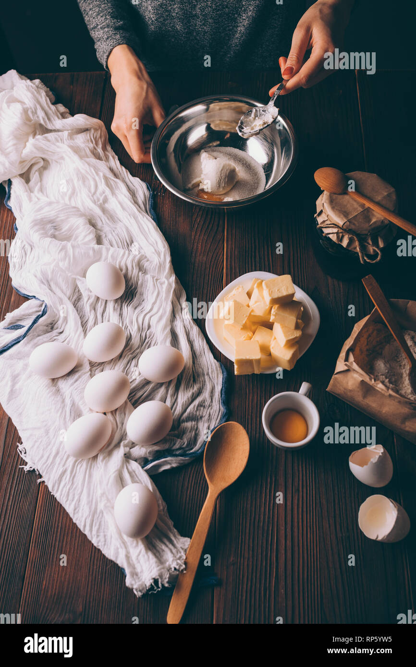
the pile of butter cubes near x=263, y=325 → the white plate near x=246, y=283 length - 6.7 cm
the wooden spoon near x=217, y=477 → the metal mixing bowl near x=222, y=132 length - 48.9 cm
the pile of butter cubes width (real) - 9.2 cm
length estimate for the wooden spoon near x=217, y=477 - 23.6 cm
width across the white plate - 13.9 cm
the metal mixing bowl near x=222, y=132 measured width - 20.5 cm
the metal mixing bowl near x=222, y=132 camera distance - 73.2 cm
